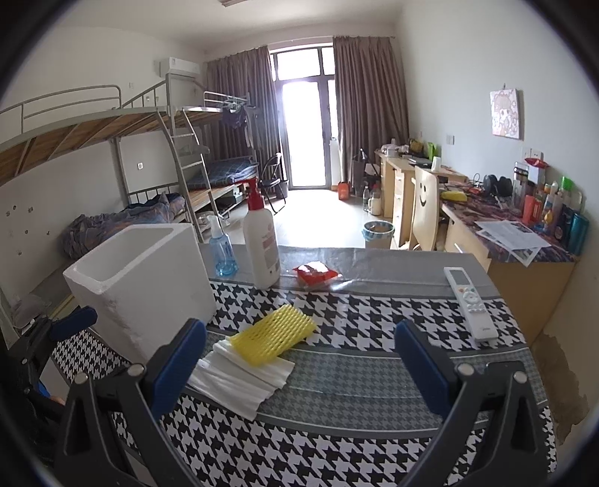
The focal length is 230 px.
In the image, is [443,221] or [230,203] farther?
[230,203]

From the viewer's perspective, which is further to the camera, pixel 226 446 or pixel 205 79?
pixel 205 79

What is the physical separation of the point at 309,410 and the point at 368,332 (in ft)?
0.469

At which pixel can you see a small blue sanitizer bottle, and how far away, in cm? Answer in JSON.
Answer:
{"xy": [222, 251], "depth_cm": 44.9}

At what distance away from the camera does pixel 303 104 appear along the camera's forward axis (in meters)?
3.260

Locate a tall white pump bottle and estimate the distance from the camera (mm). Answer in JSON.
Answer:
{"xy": [262, 244], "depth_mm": 378}

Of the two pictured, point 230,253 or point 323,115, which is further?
point 323,115

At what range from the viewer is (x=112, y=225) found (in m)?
1.231

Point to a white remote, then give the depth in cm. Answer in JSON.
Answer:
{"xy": [470, 304], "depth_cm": 29.6}

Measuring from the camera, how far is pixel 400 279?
407 millimetres

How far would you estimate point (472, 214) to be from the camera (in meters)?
0.678

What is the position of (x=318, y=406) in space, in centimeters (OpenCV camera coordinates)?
(2.0, 17.1, 21.9)

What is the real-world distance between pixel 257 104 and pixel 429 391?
13.445 feet

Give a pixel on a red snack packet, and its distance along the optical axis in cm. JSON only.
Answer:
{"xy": [316, 274], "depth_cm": 40.4}

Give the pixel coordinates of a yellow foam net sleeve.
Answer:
(274,334)

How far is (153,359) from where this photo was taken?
71 mm

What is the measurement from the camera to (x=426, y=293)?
36.4 centimetres

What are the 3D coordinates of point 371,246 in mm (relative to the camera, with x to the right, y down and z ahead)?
(552, -67, 1719)

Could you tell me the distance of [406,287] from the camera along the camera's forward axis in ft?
1.264

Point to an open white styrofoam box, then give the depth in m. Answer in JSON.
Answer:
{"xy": [142, 281], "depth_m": 0.218}

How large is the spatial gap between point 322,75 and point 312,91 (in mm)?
353

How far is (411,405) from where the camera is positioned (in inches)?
7.83

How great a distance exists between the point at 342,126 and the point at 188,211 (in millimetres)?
2609
